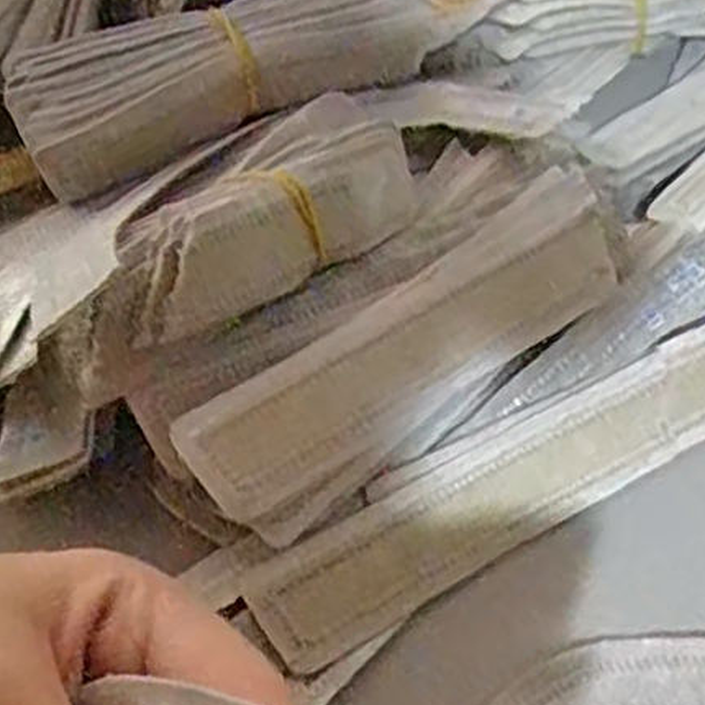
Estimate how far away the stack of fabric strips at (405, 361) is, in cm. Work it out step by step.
Opposite edges: (201, 485), (606, 221)
Actual size ~ 13.0 cm
Apparent size = sqrt((606 - 201)**2 + (485 - 221)**2) = 483 px
Focal length ~ 1000 px
Distance from the camera = focal length * actual size / apparent size = 1000 * 13.0 / 483 = 26.9 cm
